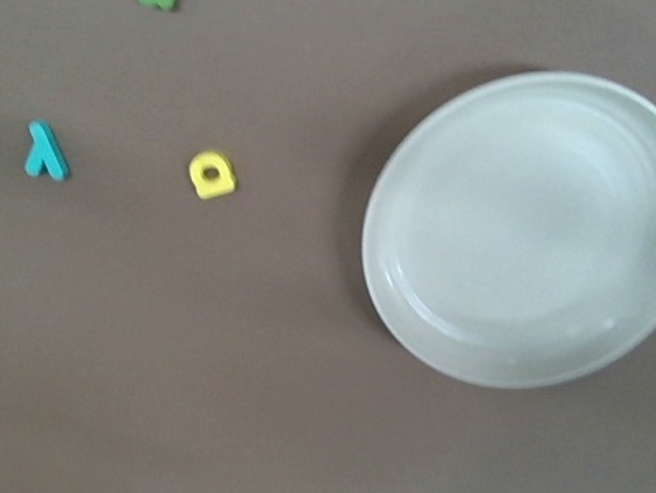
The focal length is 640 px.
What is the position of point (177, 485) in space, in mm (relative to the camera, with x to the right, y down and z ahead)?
(-120, 191, 497)

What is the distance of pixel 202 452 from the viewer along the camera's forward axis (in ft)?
1.585

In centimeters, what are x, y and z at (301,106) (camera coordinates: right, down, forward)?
(-1.6, -8.1, 37.8)

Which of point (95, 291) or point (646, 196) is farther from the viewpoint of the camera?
point (95, 291)

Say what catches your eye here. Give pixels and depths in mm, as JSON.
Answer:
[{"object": "beige plate", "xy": [532, 232], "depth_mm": 396}]

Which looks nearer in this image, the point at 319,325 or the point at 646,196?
the point at 646,196

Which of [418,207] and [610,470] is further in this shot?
[610,470]

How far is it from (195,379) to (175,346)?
0.030 meters

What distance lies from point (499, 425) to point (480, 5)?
28.4cm

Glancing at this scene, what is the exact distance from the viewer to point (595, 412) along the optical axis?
451 mm

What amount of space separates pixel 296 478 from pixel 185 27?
1.092 feet

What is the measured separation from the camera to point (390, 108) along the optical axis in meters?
0.376

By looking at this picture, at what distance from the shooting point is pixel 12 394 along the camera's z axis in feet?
1.543

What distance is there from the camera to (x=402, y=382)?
1.476 ft

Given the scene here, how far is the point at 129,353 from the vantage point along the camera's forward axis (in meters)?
0.451

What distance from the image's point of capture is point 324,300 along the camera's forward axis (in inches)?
16.82

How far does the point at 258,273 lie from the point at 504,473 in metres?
0.244

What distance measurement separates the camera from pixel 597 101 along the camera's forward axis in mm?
354
